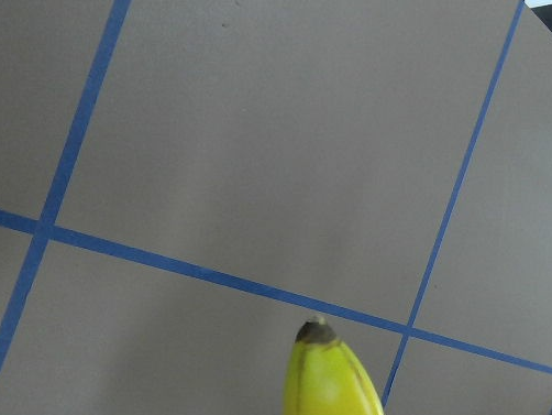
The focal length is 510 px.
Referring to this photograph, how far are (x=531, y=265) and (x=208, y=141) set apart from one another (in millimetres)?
505

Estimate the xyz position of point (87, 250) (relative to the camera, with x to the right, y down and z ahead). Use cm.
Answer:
(-13.3, 3.0, 35.8)

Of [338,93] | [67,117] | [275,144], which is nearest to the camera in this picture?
[67,117]

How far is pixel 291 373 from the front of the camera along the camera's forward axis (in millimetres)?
155

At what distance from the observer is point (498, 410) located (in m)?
0.690

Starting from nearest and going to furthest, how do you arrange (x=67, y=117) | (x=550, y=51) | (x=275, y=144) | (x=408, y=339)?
(x=67, y=117), (x=275, y=144), (x=408, y=339), (x=550, y=51)

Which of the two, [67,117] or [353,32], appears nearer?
[67,117]

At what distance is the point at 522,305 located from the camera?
2.252 feet

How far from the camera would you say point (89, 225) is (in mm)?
357

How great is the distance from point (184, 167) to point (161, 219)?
4.3 cm

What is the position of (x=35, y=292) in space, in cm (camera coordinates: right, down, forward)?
(-16.2, 5.7, 34.2)

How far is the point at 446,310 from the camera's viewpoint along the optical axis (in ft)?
1.956

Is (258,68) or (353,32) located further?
(353,32)

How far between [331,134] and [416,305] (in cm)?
22.7

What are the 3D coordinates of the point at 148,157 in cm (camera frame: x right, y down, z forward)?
(-9.3, -3.6, 37.4)

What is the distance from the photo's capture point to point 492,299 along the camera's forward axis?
0.645 m

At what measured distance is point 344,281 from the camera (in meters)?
0.499

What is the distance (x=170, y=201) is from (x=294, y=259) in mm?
131

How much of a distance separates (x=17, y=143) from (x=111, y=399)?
0.198 m

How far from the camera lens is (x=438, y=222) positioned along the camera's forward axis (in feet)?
1.855

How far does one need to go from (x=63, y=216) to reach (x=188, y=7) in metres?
0.174

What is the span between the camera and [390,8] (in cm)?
48.5

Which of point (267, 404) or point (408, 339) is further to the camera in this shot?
point (408, 339)
